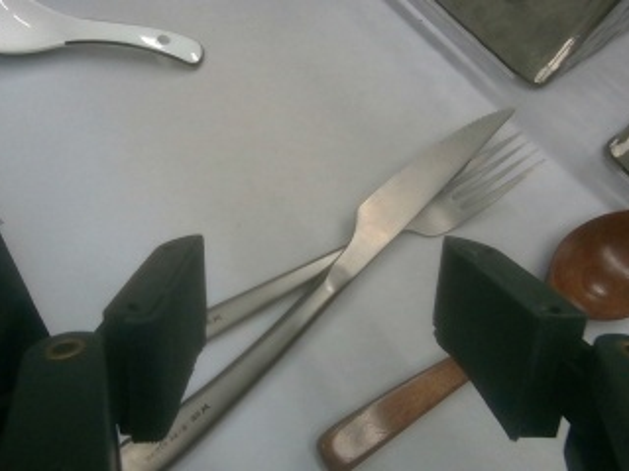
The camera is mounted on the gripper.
Query: Distance of the crossed knife seen at (378, 236) from the lens? I need it in millimeters.
Result: 190
Query: how far behind the wooden spoon seen at (622, 265), depth-wise, is point (571, 55)? I need it in millimeters.
Result: 34
Query: Tell me the distance from the viewpoint to point (458, 261). I need it in millimeters.
Result: 94
Query: Please tell me whether point (337, 148) or point (181, 293) is farther from the camera.
Result: point (337, 148)
Query: between point (586, 161) and point (376, 277) which is further from camera
Result: point (586, 161)
